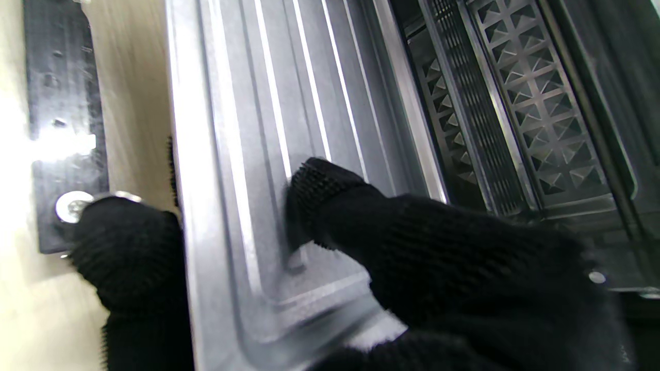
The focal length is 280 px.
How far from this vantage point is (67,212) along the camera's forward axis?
0.297ft

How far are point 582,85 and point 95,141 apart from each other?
30.4cm

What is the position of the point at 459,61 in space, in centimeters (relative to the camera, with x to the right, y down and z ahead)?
(13.7, -12.0, 27.1)

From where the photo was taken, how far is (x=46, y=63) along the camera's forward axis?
0.102 meters

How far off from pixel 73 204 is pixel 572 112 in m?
0.315

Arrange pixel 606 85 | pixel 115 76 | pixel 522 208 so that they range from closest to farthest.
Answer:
pixel 115 76 → pixel 606 85 → pixel 522 208

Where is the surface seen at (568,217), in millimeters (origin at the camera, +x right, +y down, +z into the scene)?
(203, 27, 225)

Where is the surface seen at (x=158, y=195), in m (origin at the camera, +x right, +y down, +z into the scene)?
(-0.077, 0.005, 0.135)

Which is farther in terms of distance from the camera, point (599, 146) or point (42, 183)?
point (599, 146)

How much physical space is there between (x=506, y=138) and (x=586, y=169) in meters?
0.061

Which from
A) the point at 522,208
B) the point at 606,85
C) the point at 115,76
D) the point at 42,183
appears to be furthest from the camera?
the point at 522,208

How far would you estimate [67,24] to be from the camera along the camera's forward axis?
0.112 metres

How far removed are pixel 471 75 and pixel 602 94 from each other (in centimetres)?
9.8

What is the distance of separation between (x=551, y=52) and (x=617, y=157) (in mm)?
95

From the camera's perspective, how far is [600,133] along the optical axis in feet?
0.658

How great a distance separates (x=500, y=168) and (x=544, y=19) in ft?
0.404

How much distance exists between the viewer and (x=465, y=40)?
0.268 meters

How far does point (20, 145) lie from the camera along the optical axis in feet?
0.346

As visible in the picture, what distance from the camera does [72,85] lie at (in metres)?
0.107

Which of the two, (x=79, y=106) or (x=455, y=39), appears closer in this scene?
(x=79, y=106)

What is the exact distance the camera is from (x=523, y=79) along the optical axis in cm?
24.2

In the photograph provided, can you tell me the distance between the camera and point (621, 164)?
0.195m
